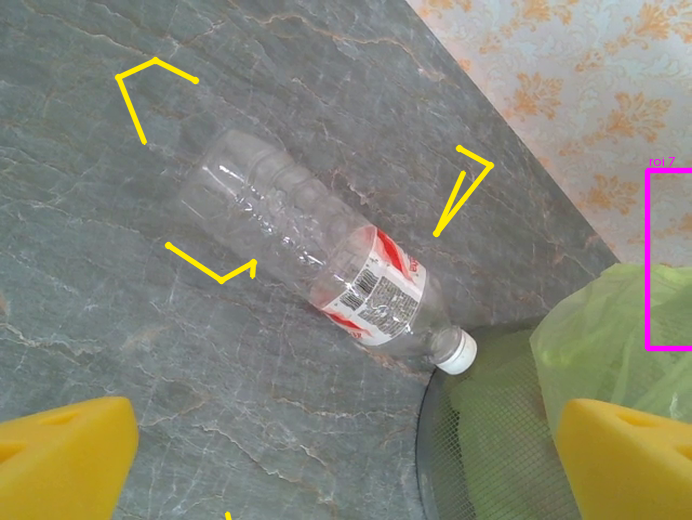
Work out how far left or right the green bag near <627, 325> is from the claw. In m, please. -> About 0.146 m to the right.
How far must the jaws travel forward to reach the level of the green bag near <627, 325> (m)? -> Still 0.115 m.
